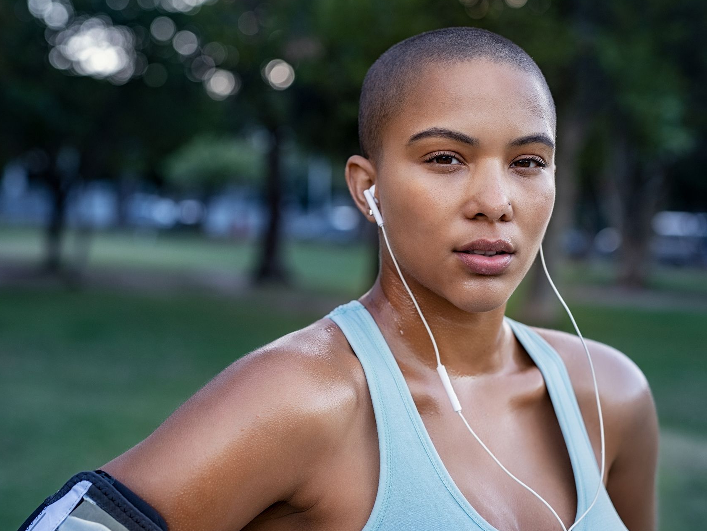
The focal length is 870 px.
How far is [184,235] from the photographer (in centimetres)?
5299

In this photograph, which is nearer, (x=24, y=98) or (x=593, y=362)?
(x=593, y=362)

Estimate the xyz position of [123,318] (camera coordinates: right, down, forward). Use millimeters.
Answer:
(-4095, 950, 15508)

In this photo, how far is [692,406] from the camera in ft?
31.1

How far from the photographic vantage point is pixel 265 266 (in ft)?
74.7

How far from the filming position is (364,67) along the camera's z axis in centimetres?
1232

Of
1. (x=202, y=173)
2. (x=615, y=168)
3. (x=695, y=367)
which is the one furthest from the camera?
(x=202, y=173)

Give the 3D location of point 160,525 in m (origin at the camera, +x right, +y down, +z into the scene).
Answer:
(-0.30, 0.40, 1.34)

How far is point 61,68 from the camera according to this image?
20.9 m

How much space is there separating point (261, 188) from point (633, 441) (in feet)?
195

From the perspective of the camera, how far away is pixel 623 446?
2.01 metres

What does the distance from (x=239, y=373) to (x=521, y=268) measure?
598 millimetres

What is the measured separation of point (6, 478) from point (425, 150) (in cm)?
577

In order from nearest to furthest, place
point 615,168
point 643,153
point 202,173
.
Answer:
point 643,153, point 615,168, point 202,173

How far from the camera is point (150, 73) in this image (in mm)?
21442

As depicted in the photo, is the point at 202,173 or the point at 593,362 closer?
the point at 593,362

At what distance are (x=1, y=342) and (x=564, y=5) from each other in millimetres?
9929

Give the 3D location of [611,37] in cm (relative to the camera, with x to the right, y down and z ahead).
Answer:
(404, -356, 1368)

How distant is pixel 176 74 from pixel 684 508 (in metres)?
17.7

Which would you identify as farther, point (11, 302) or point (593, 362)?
point (11, 302)

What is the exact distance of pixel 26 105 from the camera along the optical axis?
20.0 m

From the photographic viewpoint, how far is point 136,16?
20269mm

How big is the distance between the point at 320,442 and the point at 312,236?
163 feet
